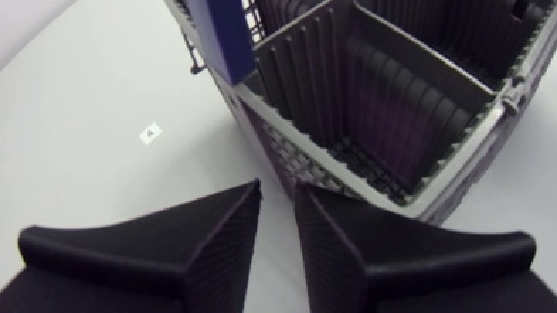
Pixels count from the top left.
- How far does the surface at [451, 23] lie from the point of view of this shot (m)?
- 0.21 metres
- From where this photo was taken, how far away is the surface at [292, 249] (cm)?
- 19 centimetres
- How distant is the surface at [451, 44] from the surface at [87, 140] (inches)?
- 13 inches
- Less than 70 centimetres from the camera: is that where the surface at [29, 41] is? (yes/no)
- yes
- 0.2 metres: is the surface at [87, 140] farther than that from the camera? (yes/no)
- yes
